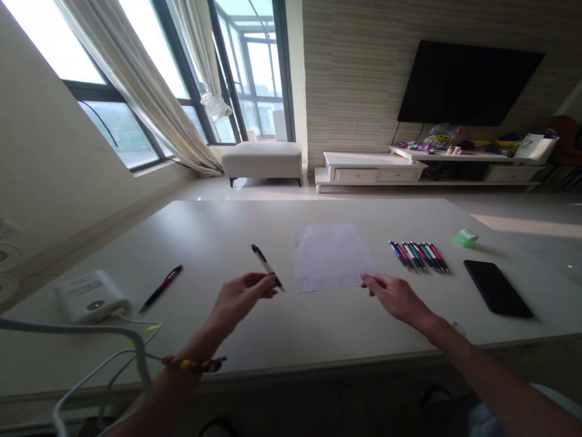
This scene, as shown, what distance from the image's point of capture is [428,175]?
166.2 cm

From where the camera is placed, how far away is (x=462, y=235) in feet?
1.589

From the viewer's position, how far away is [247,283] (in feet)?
1.219

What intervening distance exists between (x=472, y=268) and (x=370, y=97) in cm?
190.5

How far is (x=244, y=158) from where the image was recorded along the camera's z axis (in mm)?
1654

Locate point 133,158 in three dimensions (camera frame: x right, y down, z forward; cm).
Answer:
(-112.0, -59.4, 169.9)

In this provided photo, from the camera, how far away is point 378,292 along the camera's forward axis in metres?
0.299

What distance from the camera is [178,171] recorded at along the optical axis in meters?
2.073

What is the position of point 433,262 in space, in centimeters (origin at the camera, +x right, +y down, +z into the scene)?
(37.2, 15.6, 44.0)

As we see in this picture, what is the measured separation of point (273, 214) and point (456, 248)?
172.3 centimetres

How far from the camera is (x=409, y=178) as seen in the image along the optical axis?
5.154 ft

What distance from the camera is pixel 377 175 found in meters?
1.568

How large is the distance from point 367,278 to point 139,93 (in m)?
2.031

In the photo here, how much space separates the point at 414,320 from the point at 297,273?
0.288 m

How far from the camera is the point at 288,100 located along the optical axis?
7.212ft

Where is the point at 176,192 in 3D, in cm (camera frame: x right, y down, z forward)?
(-106.4, -34.5, 215.2)
